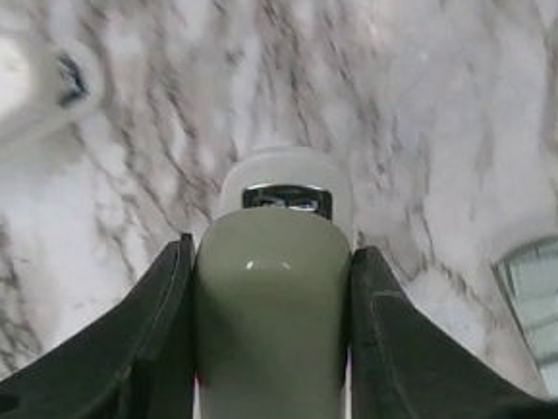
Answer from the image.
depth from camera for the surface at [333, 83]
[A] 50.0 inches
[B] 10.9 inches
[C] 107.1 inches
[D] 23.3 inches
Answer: B
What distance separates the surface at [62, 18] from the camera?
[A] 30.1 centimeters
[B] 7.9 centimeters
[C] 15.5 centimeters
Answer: A
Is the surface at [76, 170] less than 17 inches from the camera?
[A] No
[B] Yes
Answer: B
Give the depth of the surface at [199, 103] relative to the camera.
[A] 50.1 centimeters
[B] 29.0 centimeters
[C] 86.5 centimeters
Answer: B
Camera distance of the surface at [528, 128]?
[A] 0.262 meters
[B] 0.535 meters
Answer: A
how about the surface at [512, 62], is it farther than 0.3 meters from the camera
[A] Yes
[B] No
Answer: B
